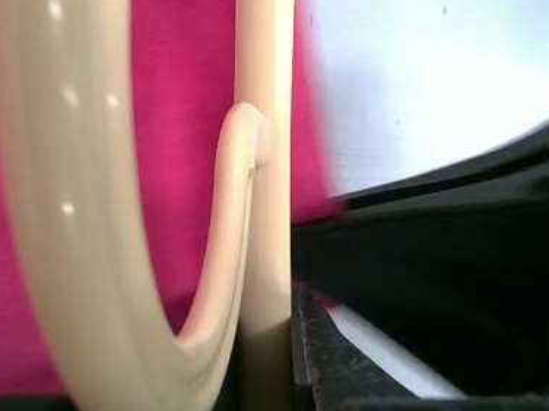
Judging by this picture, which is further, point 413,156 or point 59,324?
point 413,156

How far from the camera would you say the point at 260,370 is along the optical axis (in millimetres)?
109

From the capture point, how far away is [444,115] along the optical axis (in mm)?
280

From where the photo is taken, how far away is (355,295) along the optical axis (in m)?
0.164

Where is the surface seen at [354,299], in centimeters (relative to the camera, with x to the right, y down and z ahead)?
(2.3, 2.8, 16.5)

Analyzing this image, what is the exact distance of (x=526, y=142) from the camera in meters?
0.152

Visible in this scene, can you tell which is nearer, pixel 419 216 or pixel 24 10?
pixel 24 10

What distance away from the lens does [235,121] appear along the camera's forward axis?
0.108m

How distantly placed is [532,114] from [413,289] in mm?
221

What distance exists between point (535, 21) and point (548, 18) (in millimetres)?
16

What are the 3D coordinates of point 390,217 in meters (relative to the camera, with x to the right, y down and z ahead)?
(0.031, 0.003, 0.151)

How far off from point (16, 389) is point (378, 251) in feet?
0.334

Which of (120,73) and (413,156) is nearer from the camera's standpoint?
(120,73)

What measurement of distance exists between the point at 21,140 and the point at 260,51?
0.069 m

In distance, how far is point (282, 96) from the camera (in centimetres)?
11.6

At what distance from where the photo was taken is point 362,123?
0.245m

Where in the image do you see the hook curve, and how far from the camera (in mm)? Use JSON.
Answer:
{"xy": [78, 242], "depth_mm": 55}

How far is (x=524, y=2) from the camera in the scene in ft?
1.054
